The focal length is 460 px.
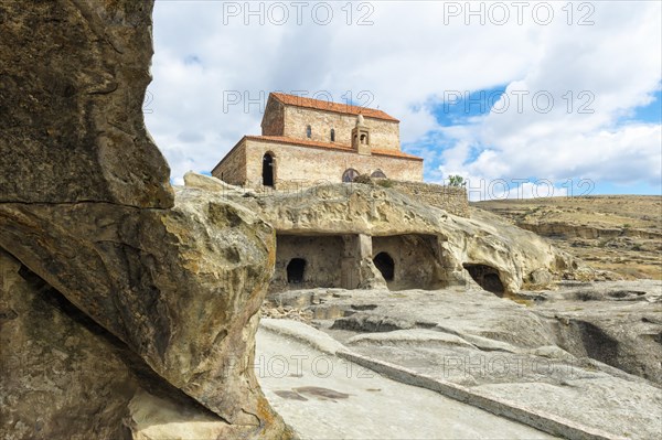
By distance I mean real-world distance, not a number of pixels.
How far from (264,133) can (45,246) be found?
36066mm

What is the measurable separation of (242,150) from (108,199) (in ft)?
90.1

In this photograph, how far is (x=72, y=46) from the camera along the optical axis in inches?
77.9

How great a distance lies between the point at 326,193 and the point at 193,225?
15.2 meters

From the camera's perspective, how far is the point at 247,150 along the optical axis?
2847cm

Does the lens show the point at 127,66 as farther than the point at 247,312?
No

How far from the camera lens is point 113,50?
200cm

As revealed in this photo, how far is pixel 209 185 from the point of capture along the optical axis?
17719 millimetres

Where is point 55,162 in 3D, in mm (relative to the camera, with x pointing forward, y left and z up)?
(2230, 1349, 281)

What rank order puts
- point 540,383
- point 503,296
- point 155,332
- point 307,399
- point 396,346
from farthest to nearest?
point 503,296 > point 396,346 > point 540,383 > point 307,399 > point 155,332

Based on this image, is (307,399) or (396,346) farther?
(396,346)

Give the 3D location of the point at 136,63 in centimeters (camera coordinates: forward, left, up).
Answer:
(205, 88, 70)

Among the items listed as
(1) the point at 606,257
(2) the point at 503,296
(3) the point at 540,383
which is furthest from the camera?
(1) the point at 606,257

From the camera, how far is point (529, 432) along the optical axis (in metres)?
4.26

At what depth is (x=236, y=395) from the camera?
2.97 metres

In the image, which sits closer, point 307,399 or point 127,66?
point 127,66

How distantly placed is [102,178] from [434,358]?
5.74 meters

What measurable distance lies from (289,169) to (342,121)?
25.9 ft

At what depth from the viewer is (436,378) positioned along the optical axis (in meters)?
5.48

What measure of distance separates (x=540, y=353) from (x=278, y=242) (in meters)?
11.7

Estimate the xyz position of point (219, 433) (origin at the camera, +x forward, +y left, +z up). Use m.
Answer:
(2.84, 0.70, -1.34)

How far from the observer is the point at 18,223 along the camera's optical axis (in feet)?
7.62

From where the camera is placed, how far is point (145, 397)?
2943 millimetres
